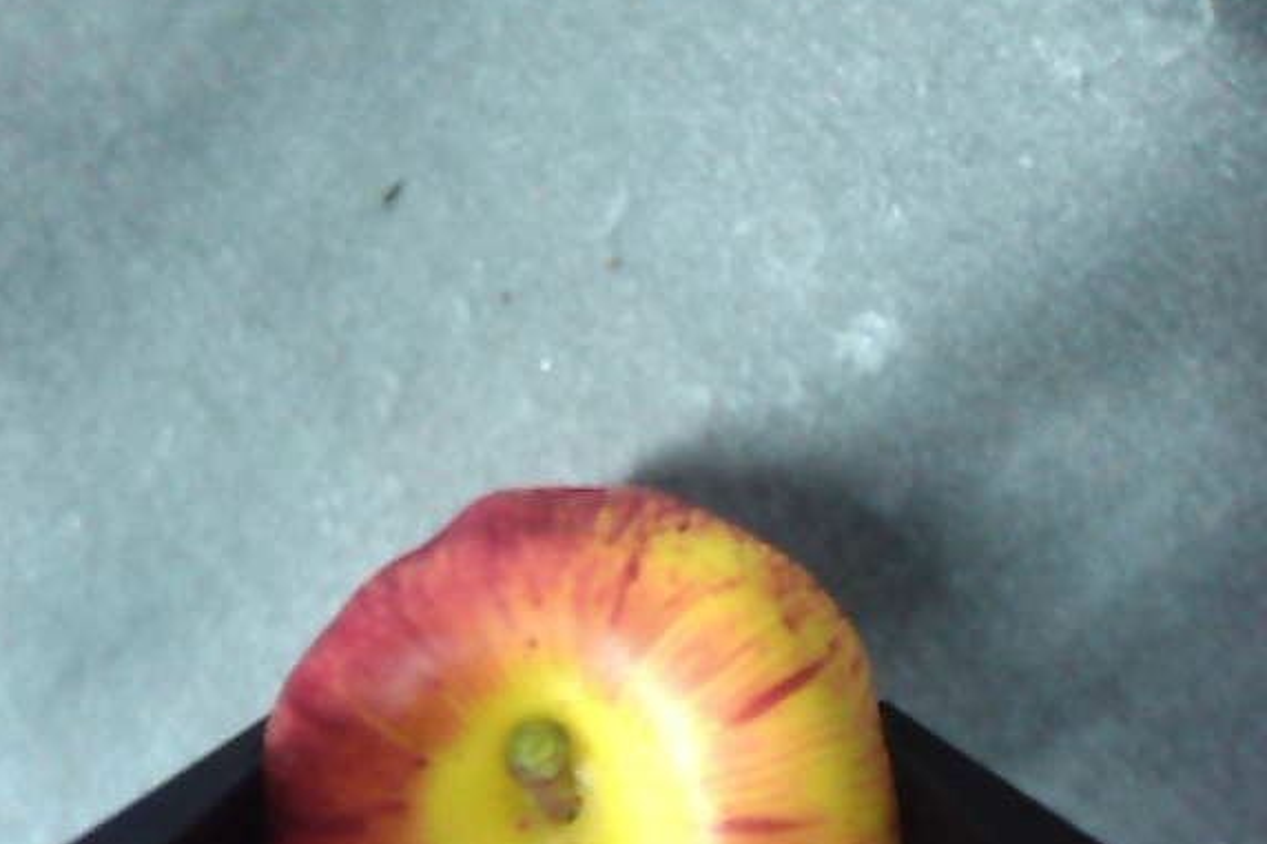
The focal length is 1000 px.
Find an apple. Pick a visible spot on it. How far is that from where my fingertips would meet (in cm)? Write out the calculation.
Where the fingertips would meet: pixel (583, 741), depth: about 12.3 cm
Apple: pixel (581, 763), depth: about 9.4 cm
Forward = object depth - fingertip depth = 9.4 - 12.3 = -2.9 cm
Right of the fingertips: about 0.0 cm
Down from the fingertips: about -0.5 cm
Straight-line distance = sqrt(forward^2 + right^2 + down^2) = sqrt((-2.9)^2 + 0.0^2 + (-0.5)^2) = 2.9 cm
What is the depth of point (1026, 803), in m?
0.095
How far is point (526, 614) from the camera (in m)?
0.093
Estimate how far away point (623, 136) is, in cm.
15.6
